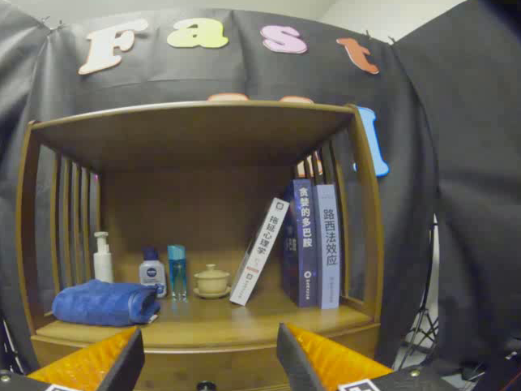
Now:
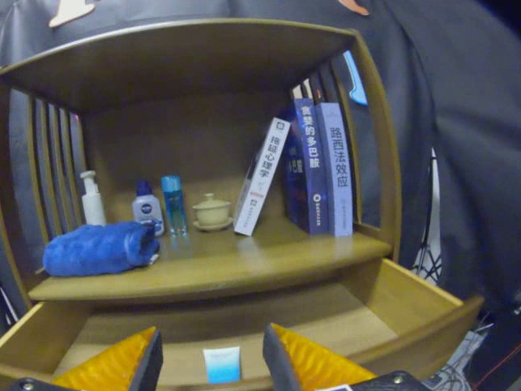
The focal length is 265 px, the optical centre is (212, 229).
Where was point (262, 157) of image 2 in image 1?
[260, 235]
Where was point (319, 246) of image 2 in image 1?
[306, 317]
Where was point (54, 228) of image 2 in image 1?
[65, 277]
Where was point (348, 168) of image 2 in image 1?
[338, 247]
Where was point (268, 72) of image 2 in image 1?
[274, 148]
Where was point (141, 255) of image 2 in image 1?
[141, 315]
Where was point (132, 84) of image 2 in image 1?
[149, 154]
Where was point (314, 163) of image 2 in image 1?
[307, 243]
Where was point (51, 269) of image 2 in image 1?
[59, 314]
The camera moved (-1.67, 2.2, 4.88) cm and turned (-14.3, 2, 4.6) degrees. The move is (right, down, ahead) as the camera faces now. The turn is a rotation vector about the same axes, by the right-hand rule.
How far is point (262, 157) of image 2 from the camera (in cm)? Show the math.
Match in image 1: (260, 235)
Lens distortion: too large to triangulate
Estimated depth ~ 45.9 cm
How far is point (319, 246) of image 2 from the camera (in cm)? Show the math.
Match in image 1: (306, 317)
Lens distortion: too large to triangulate
Estimated depth ~ 37.3 cm
